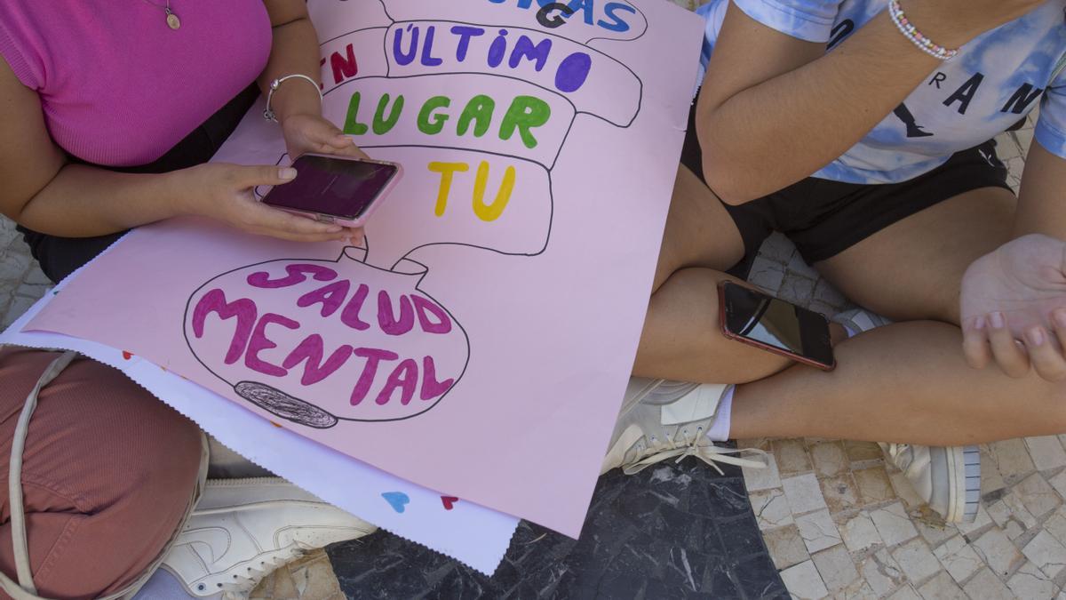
viewer distance to the white sneaker at pixel (931,462): 1208 mm.
range to the black shorts: 1261 mm.
3D dist the black shorts at pixel (847,204) to the smartphone with pink case at pixel (335,188): 594 mm.
distance camera to the smartphone with pink case at pixel (335,188): 1040 mm.
the spot at pixel (413,437) depth (from camera): 1026 mm.
the spot at pixel (325,463) camera range: 1028 mm.
depth to the spot at pixel (49,429): 1012 mm.
the spot at pixel (933,44) observed depth: 926 mm.
